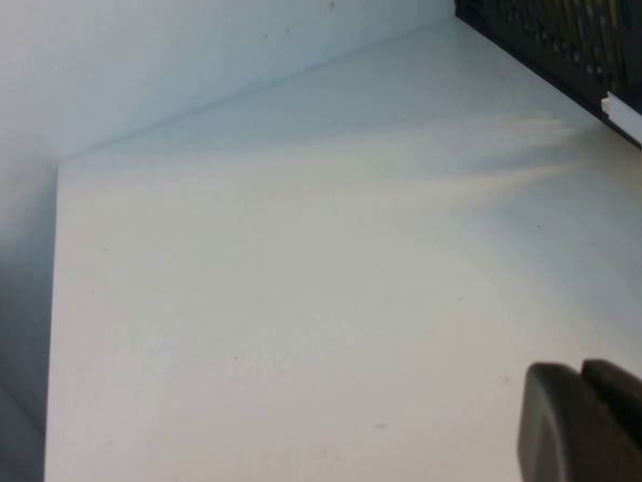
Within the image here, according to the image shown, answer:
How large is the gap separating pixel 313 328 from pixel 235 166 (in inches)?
7.43

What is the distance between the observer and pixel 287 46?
574 millimetres

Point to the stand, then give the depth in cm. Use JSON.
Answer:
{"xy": [548, 27], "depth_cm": 45.7}

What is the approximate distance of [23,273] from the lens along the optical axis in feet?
2.008

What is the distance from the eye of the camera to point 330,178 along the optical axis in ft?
1.502

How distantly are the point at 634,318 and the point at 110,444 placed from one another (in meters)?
0.261

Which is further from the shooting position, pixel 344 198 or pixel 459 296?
pixel 344 198

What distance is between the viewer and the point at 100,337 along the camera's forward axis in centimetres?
38.7

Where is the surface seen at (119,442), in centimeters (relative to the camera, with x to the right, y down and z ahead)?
(-10.0, 10.0, 32.5)

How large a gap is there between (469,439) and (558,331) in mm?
73

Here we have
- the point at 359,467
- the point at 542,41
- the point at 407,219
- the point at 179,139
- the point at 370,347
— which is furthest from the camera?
the point at 179,139

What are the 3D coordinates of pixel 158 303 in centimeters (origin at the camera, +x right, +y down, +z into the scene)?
(-9.9, 3.8, 39.8)

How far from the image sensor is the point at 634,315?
31.4 cm

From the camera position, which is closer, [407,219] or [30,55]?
[407,219]

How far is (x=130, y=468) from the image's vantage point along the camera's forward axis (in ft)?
1.027

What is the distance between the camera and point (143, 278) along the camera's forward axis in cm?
42.0

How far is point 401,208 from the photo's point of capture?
41.5 cm

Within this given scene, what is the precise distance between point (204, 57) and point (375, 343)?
0.329 m
